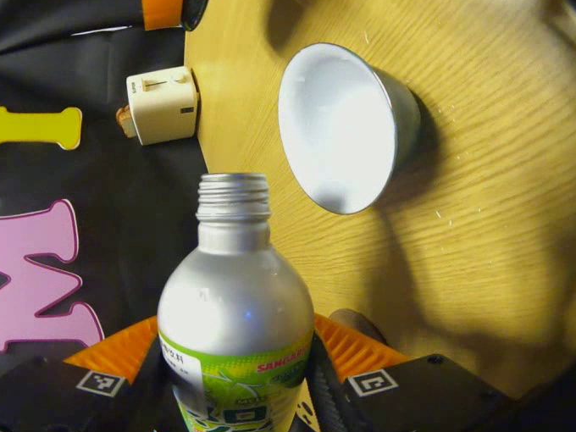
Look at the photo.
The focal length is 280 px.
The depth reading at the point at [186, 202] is 52.0 cm.
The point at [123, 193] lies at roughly 46.4 cm from the camera.
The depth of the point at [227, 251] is 9.1 cm.
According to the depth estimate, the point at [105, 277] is 40.1 cm from the camera.
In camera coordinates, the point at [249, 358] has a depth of 8.0 cm.
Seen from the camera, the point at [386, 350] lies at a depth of 9.6 cm.
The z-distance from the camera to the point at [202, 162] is 55.5 cm.
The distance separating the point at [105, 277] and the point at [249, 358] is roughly 45.5 cm.
